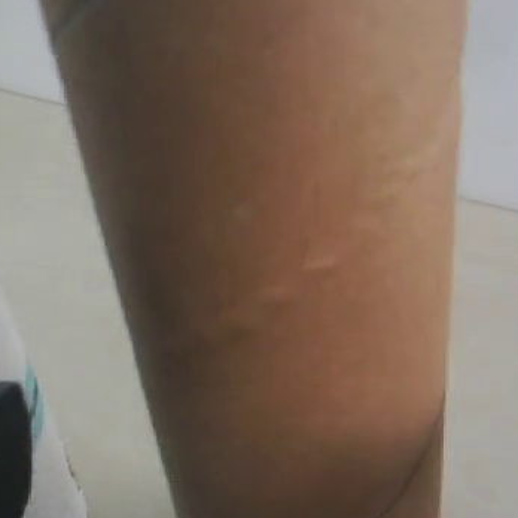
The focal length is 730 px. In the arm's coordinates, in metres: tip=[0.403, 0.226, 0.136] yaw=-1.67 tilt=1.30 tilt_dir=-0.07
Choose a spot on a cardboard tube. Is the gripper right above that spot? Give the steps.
Cardboard tube: at (258, 61)
Going straight down, the gripper lands: below the image
Gap right in the image ~ 0.000 m
Gap up in the image ~ -0.007 m (measured parallel to the ground, though from here the point appears above the landing spot)
Image right, in the arm's axes = (cos(yaw), sin(yaw)) = (cos(-1.67), sin(-1.67)) = (-0.099, -0.995)
Image up, in the arm's axes = (-sin(yaw), cos(yaw)) = (0.995, -0.099)
Move = gap right * image right + gap up * image up = 0.000 * (-0.099, -0.995) + (-0.007) * (0.995, -0.099) = (-0.007, 0.001) m
Target = tip + move = (0.403, 0.226) + (-0.007, 0.001) = (0.396, 0.227) m
Length of the move = sqrt((-0.007)**2 + 0.001**2) = 0.007 m
Lined up (within 0.02 m)? 0.007 < 0.02, so yes
